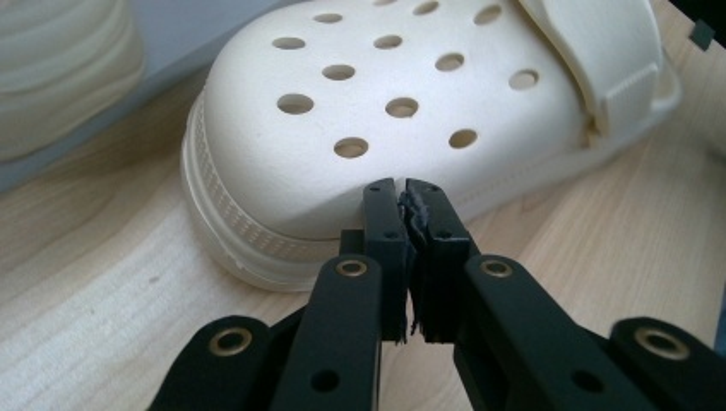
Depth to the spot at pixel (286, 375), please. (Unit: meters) 0.049 meters.
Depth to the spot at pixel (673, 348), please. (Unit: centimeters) The depth is 5.6 centimeters.
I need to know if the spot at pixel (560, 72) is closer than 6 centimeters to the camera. No.
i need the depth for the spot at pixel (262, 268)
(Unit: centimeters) The spot at pixel (262, 268) sits about 11.4 centimeters away.
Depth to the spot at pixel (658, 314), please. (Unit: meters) Looks like 0.199 meters.
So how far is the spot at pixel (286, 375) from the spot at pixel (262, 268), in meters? roughly 0.068 meters
